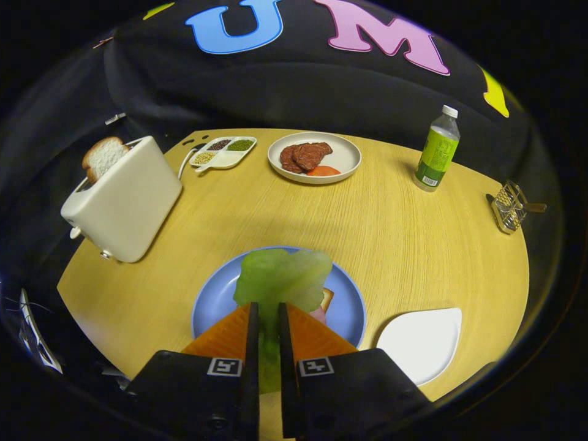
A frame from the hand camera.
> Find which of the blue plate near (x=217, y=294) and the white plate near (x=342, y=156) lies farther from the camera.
The white plate.
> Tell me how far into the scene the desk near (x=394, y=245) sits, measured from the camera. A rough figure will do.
About 28 centimetres.
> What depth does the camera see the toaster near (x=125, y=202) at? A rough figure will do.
About 23 centimetres.
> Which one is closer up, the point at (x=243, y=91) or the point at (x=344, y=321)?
The point at (x=344, y=321).
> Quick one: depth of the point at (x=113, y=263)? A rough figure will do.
About 27 centimetres.
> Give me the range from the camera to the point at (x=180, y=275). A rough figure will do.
About 26 centimetres.
